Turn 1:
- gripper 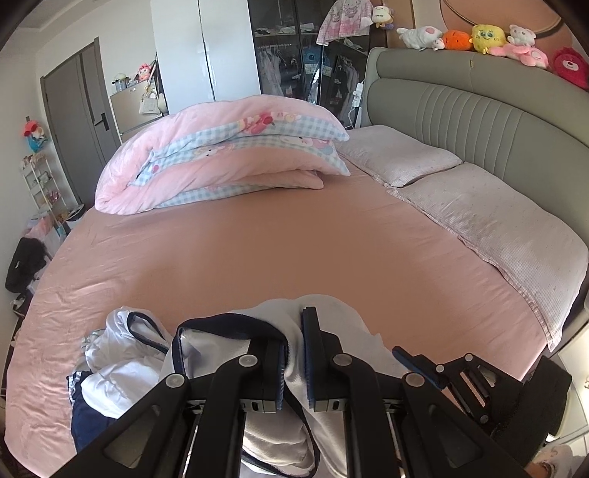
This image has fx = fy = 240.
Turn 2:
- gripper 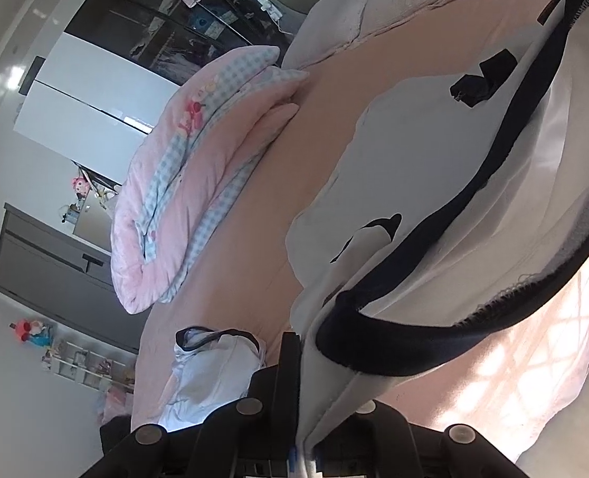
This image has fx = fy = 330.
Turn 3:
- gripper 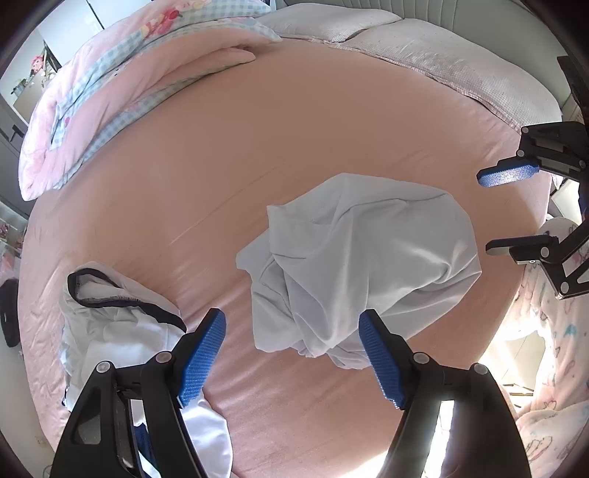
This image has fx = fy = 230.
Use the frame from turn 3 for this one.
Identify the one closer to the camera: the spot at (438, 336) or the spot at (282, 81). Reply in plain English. It looks like the spot at (438, 336) is nearer.
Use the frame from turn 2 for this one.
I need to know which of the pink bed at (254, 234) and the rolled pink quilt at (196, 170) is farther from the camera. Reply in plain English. The rolled pink quilt lies farther out.
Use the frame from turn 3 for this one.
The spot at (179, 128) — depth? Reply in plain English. It's about 396mm away.
